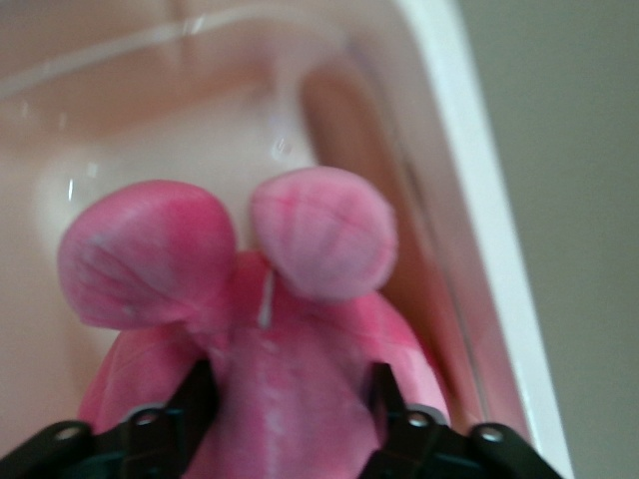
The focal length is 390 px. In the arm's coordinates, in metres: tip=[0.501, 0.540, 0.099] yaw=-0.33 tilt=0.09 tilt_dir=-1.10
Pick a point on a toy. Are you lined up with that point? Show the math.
Toy: pixel (290, 321)
Spot straight below the gripper: (296, 381)
Error right in the picture ≈ -0.002 m
Error up in the picture ≈ 0.028 m
Picture right, in the arm's axes = (cos(yaw), sin(yaw)) = (cos(-0.33), sin(-0.33)) = (0.946, -0.324)
Picture up, in the arm's axes = (-sin(yaw), cos(yaw)) = (0.324, 0.946)
Move = error right · picture right + error up · picture up = -0.002 · (0.946, -0.324) + 0.028 · (0.324, 0.946) = (0.007, 0.027) m
New position = tip + move = (0.501, 0.540) + (0.007, 0.027) = (0.508, 0.567) m
Distance to move = √(0.007² + 0.027²) = 0.028 m
Lined up (within 0.02 m)? 0.028 ≥ 0.02, so no
